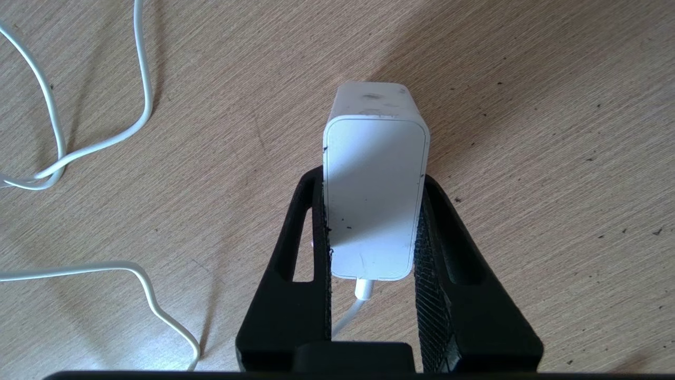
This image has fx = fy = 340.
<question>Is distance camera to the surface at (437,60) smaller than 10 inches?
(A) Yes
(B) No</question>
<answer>(A) Yes</answer>
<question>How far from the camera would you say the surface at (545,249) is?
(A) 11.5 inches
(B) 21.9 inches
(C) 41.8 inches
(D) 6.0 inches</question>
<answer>(D) 6.0 inches</answer>
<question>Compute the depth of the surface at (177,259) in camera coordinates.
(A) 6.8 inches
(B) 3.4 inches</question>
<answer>(A) 6.8 inches</answer>
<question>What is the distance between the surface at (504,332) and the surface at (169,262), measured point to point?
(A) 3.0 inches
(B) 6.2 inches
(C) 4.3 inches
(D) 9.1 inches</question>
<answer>(B) 6.2 inches</answer>
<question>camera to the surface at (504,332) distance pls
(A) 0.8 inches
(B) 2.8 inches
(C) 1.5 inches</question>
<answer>(B) 2.8 inches</answer>
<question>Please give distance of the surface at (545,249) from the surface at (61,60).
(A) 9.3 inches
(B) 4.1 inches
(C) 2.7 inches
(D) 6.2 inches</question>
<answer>(A) 9.3 inches</answer>
